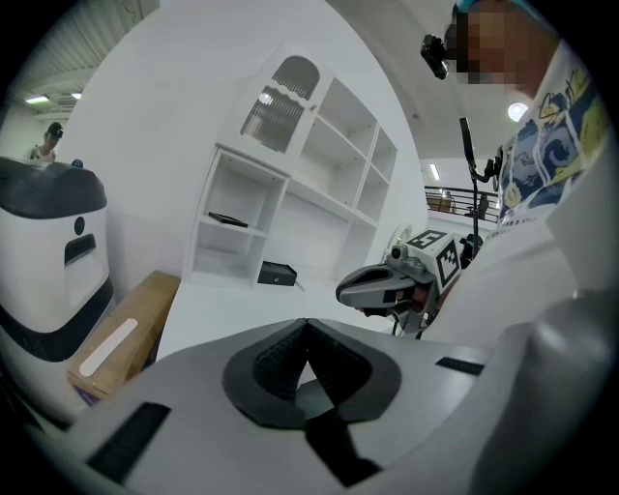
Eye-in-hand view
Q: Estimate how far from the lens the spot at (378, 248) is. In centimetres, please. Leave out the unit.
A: 137.9
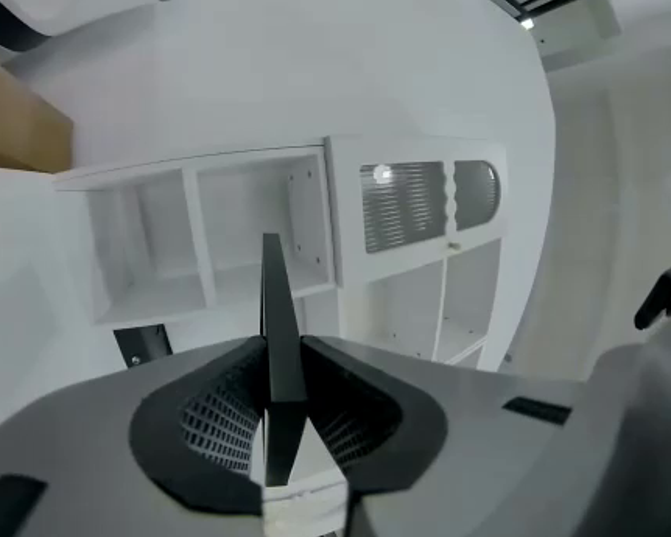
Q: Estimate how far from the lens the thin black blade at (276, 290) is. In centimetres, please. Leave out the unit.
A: 13.0
